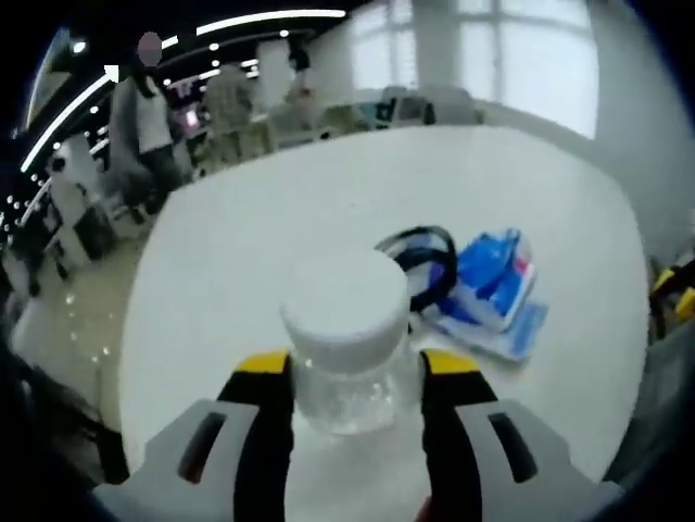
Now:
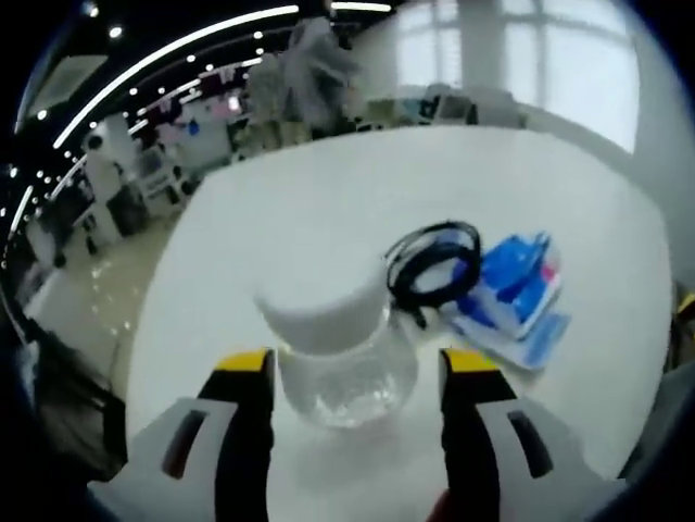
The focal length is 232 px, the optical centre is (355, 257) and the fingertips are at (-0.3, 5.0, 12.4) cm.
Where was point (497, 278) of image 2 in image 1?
[474, 277]
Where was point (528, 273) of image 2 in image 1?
[503, 268]
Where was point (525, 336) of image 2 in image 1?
[507, 328]
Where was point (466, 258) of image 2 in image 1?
[442, 261]
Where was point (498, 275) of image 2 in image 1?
[475, 274]
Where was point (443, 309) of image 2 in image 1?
[425, 312]
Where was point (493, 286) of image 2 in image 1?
[471, 285]
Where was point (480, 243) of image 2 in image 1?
[453, 244]
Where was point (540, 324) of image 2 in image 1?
[520, 315]
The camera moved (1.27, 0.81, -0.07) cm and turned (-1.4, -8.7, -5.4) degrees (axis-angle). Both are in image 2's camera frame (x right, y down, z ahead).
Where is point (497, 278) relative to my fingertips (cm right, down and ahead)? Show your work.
In image 1: (474, 277)
Lens distortion: too large to triangulate
Depth ≈ 20.0 cm
Right of the camera ≈ 14.3 cm
Down from the camera ≈ 2.2 cm
From the fingertips = (right, down, depth) - fingertips = (14.3, 2.2, 20.0) - (-0.3, 5.0, 12.4) = (14.6, -2.8, 7.6) cm
Is that point where the fingertips would close? no
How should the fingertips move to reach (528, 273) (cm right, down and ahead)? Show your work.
In image 1: (503, 268)
Lens distortion: too large to triangulate
Depth ≈ 20.1 cm
Right of the camera ≈ 18.9 cm
Down from the camera ≈ 1.8 cm
From the fingertips = (right, down, depth) - fingertips = (18.9, 1.8, 20.1) - (-0.3, 5.0, 12.4) = (19.2, -3.2, 7.7) cm
Is that point where the fingertips would close? no
